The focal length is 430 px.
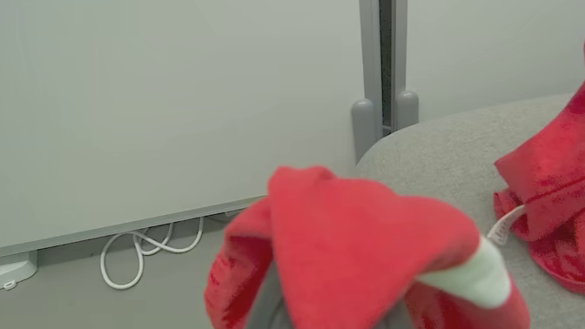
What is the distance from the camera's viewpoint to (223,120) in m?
0.712

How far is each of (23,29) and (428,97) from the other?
615 millimetres

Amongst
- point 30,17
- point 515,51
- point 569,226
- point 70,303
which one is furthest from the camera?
point 70,303

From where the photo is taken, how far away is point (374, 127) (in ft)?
2.449

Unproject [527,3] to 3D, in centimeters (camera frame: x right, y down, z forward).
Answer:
(37.2, -25.6, 64.6)

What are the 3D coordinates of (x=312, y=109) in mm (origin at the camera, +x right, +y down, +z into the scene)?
(33, -93, 717)

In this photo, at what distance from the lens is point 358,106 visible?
72.0 centimetres

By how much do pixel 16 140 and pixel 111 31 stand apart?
0.791 feet

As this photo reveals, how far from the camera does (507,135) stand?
1.213 ft

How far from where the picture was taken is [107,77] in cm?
65.2

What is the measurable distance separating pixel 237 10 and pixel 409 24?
0.262m

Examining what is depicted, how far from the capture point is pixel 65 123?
26.93 inches

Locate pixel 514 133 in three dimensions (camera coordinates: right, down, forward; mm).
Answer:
(201, -29, 370)

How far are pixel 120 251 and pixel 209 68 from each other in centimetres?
43.0

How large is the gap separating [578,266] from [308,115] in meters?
0.538

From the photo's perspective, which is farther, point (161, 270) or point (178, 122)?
point (161, 270)

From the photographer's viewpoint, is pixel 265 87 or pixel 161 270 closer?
pixel 265 87

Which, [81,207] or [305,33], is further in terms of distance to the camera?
[81,207]

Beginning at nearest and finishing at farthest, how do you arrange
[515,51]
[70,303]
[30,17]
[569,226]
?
[569,226] → [30,17] → [515,51] → [70,303]

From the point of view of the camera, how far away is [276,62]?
2.181 feet

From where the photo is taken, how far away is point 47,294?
0.798m

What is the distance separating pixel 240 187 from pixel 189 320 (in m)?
0.242

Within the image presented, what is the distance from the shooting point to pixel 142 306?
0.740 meters
